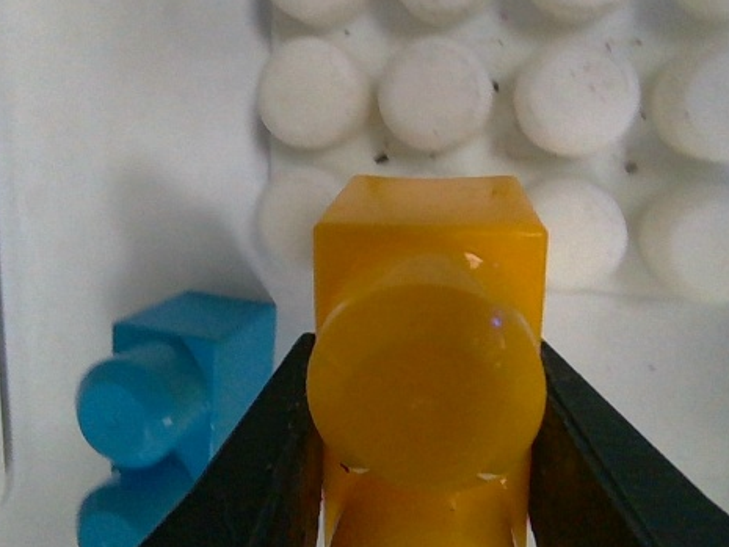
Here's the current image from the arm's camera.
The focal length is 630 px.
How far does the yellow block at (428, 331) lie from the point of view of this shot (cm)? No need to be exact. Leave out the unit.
7
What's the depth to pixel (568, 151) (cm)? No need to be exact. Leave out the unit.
14
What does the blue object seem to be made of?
It seems to be made of plastic.
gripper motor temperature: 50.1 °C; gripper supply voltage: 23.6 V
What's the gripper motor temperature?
50.1 °C
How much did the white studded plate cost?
Can't tell from the photo.
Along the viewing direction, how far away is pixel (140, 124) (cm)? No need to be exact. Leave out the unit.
20
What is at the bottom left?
A blue toy brick.
